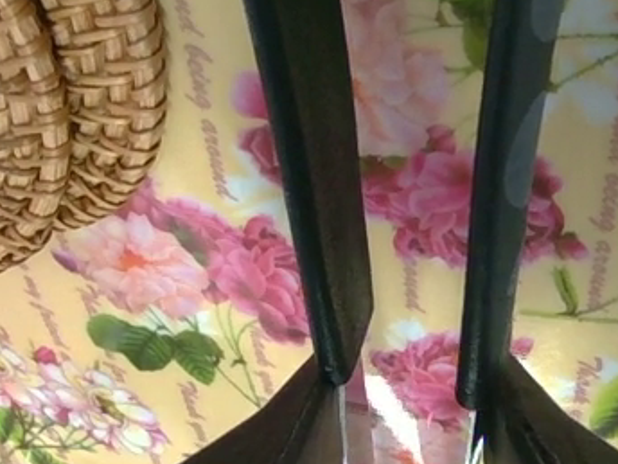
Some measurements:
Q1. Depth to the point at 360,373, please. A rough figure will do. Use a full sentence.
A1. The point at 360,373 lies at roughly 7 inches from the camera.

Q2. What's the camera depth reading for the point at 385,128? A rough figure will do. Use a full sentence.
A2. By my estimate, the point at 385,128 is 5 inches from the camera.

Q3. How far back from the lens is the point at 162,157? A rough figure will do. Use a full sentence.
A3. The distance between the camera and the point at 162,157 comes out to 6 inches.

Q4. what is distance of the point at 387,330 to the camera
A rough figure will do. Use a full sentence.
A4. From the lens, the point at 387,330 is about 7 inches away.

